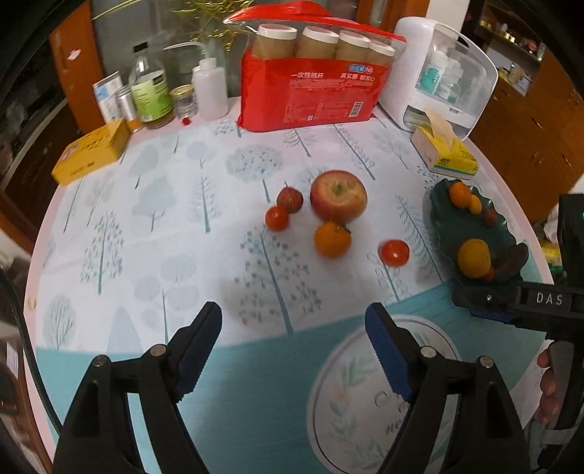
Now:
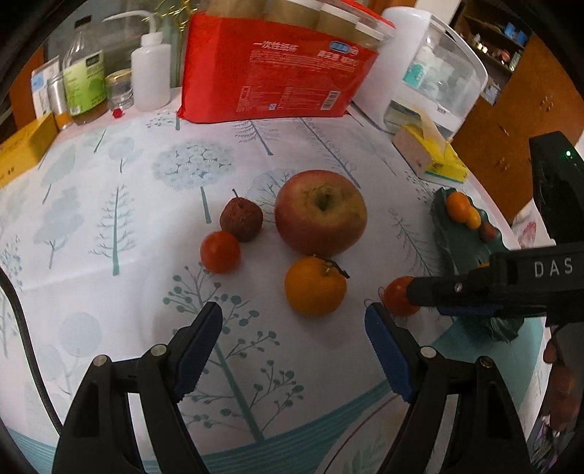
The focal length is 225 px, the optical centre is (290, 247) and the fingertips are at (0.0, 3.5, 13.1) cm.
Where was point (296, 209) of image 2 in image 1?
[321, 193]
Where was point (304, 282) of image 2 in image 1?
[324, 236]
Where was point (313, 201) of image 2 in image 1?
[330, 189]
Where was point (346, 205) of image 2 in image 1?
[351, 191]
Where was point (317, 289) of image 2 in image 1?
[331, 239]
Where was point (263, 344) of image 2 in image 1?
[299, 272]
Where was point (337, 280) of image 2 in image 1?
[344, 236]
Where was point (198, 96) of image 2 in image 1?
[253, 113]
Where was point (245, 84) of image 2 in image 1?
[288, 104]
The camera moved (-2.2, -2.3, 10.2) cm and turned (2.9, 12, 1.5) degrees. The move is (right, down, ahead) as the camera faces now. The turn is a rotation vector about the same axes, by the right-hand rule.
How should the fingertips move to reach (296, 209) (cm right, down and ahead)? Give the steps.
Match in image 1: (321, 193)
Lens distortion: too large to triangulate
Depth ≈ 13.7 cm
Right of the camera = (x - centre x) * depth / focal length = (296 - 290) * 13.7 / 225 = 0.4 cm
Down from the camera = (y - centre y) * depth / focal length = (209 - 247) * 13.7 / 225 = -2.3 cm
From the fingertips = (right, down, depth) - fingertips = (0.4, -2.3, 13.7) - (0.0, 3.5, 13.1) = (0.4, -5.8, 0.6) cm
Between the fingers? no
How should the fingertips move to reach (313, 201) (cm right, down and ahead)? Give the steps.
Match in image 1: (330, 189)
Lens distortion: too large to triangulate
Depth ≈ 13.7 cm
Right of the camera = (x - centre x) * depth / focal length = (313 - 290) * 13.7 / 225 = 1.4 cm
Down from the camera = (y - centre y) * depth / focal length = (201 - 247) * 13.7 / 225 = -2.8 cm
From the fingertips = (right, down, depth) - fingertips = (1.4, -2.8, 13.7) - (0.0, 3.5, 13.1) = (1.4, -6.3, 0.6) cm
Between the fingers? no
